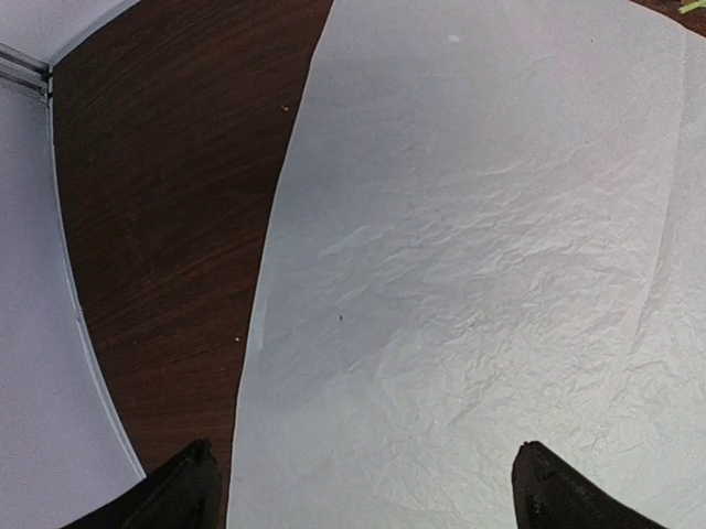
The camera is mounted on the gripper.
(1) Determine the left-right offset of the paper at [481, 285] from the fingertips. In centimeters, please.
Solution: About 7.2 centimeters right, I think.
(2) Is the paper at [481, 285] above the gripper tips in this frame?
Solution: Yes.
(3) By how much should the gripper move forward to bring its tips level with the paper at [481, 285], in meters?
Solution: 0.140 meters from the fingertips.
